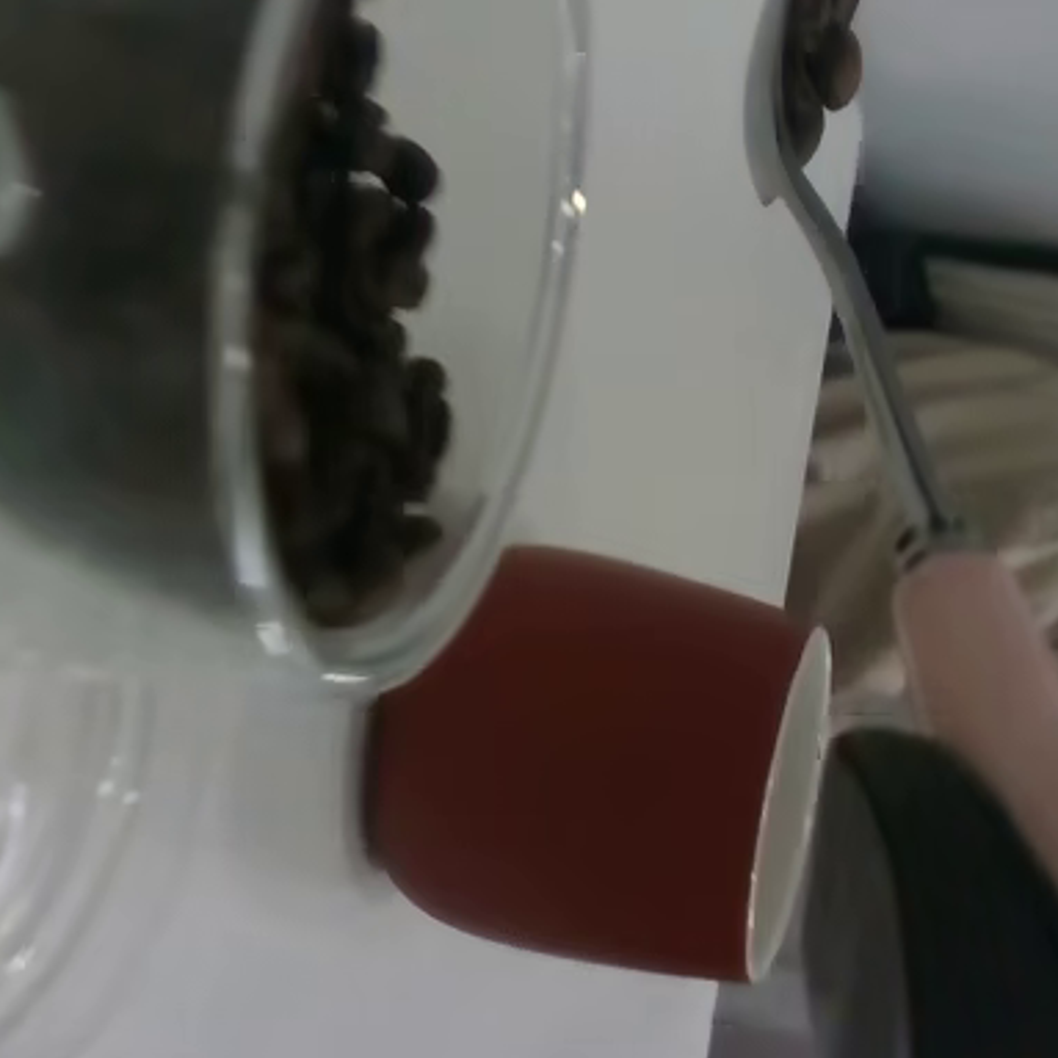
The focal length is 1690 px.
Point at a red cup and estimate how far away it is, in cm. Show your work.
Pixel: (595, 780)
Opposite edges: (558, 955), (629, 563)
Span in pixels = √((629 - 558)² + (955 - 563)²) = 398 px
Real span ≈ 8.8 cm
Distance from the camera = focal length · real span / span in pixels = 1690 · 8.8 / 398 = 37.4 cm
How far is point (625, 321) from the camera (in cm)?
53.8
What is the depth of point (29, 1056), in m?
0.274
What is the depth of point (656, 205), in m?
0.550
